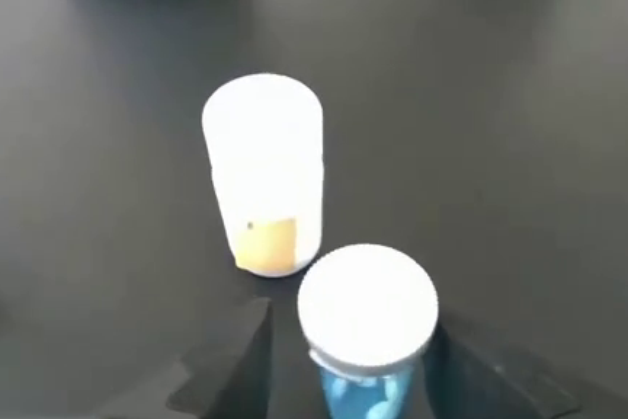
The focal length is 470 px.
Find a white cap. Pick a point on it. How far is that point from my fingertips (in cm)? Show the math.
Where the fingertips would meet: at (347, 320), depth ~ 11.0 cm
White cap: at (368, 298), depth ~ 9.6 cm
Ahead = object depth - fingertip depth = 9.6 - 11.0 = -1.4 cm
Right of the fingertips ~ 0.3 cm
Down from the fingertips ~ -0.7 cm
Straight-line distance = sqrt(ahead**2 + right**2 + down**2) = sqrt((-1.4)**2 + 0.3**2 + (-0.7)**2) = 1.6 cm
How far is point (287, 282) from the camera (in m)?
0.162
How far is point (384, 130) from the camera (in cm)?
20.4
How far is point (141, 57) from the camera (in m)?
0.238
